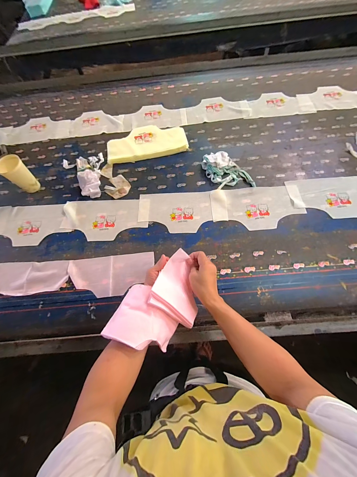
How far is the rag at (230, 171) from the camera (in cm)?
77.6
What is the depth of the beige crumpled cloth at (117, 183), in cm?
80.2
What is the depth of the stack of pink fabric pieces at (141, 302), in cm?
48.4
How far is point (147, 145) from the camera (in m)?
0.860
